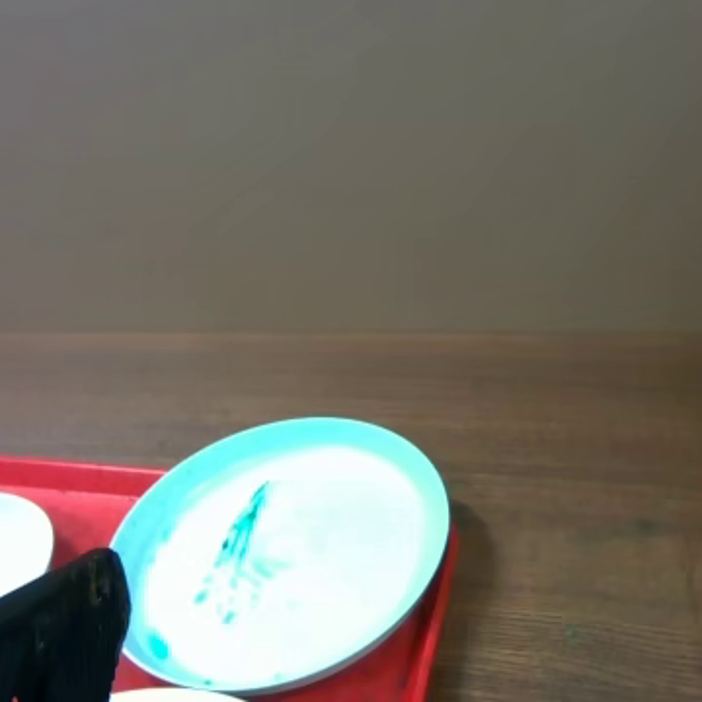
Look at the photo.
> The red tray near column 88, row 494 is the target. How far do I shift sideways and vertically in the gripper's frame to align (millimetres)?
The gripper should go 231 millimetres to the left and 193 millimetres down.
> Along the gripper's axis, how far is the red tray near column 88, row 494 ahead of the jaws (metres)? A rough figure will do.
Still 0.27 metres.
